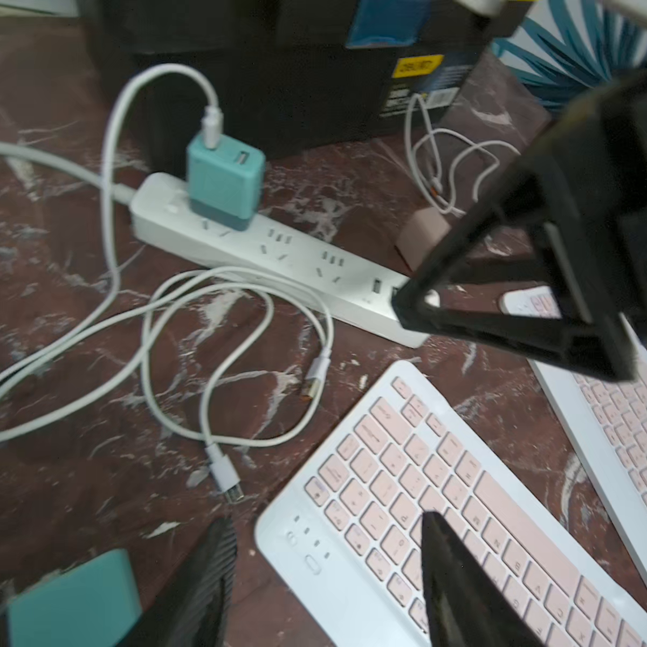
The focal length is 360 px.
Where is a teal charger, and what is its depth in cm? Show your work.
Position in the image: (225, 169)
Endpoints: (206, 217), (237, 140)
Apparent size = sqrt((237 - 206)^2 + (217 - 140)^2) = 83 px
Real size ≈ 4.9 cm
Depth = focal length * real size / apparent size = 360 * 4.9 / 83 = 21.3 cm
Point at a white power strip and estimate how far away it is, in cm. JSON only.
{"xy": [353, 284], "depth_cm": 25.9}
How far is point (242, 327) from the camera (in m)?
0.25
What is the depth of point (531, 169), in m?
0.09
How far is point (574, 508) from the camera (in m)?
0.26
